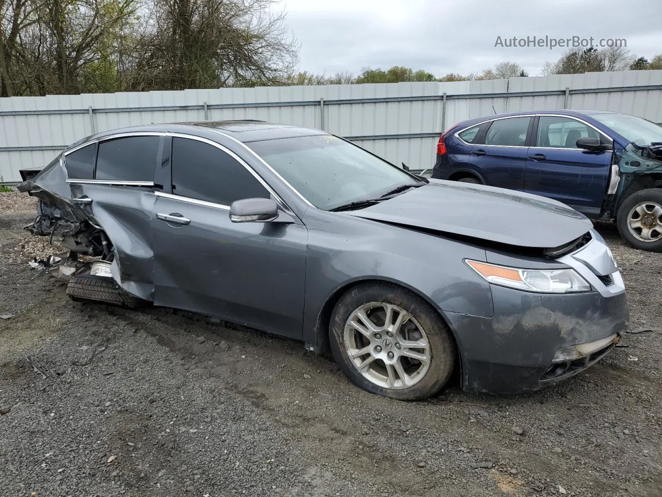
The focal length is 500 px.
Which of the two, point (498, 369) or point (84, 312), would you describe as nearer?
point (498, 369)

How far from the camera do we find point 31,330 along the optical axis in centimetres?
420

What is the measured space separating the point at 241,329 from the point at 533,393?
2207 millimetres

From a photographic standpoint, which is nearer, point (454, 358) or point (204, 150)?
point (454, 358)

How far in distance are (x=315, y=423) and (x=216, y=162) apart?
1.92 metres

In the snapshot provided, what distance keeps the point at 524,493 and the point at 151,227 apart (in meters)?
2.96

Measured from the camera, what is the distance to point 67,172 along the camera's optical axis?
4598 millimetres

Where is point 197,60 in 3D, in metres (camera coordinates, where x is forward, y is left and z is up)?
(17.33, 4.61, 6.47)

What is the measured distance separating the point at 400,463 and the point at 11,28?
20.5 meters

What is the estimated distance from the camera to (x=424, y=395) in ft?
9.34

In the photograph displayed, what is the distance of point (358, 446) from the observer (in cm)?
257

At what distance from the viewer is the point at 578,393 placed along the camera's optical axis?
2.95 metres

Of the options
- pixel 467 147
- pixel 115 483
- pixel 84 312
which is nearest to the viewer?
pixel 115 483

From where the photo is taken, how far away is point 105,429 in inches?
110

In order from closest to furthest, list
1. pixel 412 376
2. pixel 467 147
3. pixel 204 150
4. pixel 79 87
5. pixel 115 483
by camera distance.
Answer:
1. pixel 115 483
2. pixel 412 376
3. pixel 204 150
4. pixel 467 147
5. pixel 79 87

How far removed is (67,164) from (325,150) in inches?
97.2

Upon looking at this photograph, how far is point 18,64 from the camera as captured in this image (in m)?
17.8

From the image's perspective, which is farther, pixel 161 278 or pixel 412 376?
pixel 161 278

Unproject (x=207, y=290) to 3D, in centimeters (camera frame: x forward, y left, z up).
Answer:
(352, 86, -30)

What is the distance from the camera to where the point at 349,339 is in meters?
3.01

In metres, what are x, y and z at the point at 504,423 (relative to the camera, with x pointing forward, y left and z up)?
(2.71, -0.94, -0.94)

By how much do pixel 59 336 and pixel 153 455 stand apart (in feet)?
6.62

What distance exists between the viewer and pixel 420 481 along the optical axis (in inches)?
90.7
